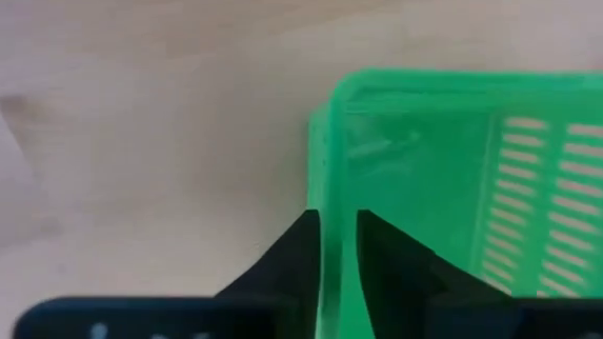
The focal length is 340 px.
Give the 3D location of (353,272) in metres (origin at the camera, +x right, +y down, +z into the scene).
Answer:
(0.023, 0.045, 0.150)

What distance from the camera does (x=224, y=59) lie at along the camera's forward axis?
123 mm

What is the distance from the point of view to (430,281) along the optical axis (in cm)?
6.4

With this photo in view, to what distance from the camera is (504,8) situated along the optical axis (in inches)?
6.01

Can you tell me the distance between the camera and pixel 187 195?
0.428 feet

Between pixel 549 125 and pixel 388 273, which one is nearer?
pixel 388 273

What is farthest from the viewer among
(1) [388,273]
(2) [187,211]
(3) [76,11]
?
(2) [187,211]

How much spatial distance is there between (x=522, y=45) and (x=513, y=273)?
0.106m

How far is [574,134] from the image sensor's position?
0.132 meters

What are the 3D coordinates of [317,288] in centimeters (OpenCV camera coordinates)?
(0.4, 3.1, 8.8)

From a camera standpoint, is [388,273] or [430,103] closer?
[388,273]

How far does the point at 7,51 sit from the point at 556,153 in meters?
0.198

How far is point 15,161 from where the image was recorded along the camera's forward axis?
0.363ft

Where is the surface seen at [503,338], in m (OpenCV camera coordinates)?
(0.024, 0.020, 0.040)

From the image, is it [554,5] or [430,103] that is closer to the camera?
[430,103]

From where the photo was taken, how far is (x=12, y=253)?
0.117m

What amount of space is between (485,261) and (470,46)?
100mm

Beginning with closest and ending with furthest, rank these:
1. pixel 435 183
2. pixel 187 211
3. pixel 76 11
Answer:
pixel 76 11, pixel 187 211, pixel 435 183

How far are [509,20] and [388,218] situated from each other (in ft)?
0.346

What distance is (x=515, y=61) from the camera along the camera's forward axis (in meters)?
0.161

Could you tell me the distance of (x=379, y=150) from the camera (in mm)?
141

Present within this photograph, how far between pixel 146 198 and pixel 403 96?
0.106 meters
